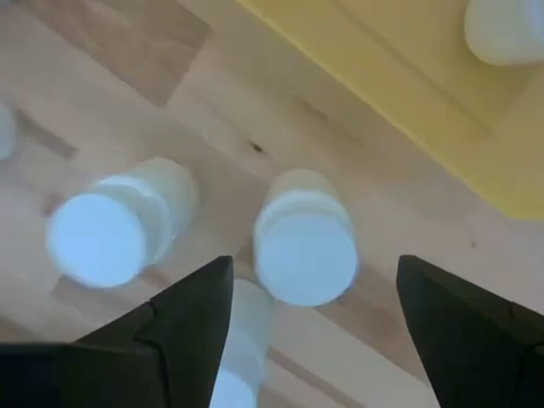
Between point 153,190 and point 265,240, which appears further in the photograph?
point 153,190

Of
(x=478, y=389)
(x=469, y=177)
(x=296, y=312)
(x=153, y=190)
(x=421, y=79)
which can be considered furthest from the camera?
(x=296, y=312)

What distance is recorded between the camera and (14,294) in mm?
221

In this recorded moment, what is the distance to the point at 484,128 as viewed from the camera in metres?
0.18

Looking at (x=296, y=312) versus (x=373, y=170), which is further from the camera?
(x=296, y=312)

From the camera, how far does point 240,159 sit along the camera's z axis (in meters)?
0.19

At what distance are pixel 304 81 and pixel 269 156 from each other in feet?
0.13

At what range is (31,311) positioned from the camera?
0.22 meters

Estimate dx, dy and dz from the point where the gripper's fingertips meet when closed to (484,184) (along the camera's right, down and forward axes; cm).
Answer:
(6.0, -2.6, 1.6)

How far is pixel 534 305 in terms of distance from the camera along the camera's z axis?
20.0cm

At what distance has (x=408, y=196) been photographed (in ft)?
0.62

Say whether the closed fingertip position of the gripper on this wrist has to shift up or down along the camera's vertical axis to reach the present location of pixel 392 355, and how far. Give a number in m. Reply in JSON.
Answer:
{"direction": "down", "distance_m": 0.070}

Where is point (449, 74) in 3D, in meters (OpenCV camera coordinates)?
(0.084, -0.061, 0.171)

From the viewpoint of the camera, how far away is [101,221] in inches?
5.07

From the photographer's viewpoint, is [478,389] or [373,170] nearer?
[478,389]

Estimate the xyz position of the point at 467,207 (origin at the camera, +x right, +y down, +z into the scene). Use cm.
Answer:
(10.1, 0.2, 18.8)

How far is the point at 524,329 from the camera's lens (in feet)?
0.20

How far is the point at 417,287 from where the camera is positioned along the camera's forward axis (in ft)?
0.30

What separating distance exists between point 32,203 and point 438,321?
210 mm

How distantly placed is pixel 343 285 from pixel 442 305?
0.05 m

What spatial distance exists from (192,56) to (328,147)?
3.12 inches

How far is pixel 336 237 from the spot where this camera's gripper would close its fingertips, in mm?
20

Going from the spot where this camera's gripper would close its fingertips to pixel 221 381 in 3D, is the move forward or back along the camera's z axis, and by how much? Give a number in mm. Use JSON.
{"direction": "forward", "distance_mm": 35}

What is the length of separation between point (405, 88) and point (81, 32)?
15.7cm

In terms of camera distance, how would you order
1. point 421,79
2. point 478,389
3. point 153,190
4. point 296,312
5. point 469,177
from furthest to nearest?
point 296,312 → point 421,79 → point 153,190 → point 469,177 → point 478,389

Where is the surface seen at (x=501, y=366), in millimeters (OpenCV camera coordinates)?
(40, 28, 62)

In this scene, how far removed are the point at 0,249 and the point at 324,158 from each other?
19.0 centimetres
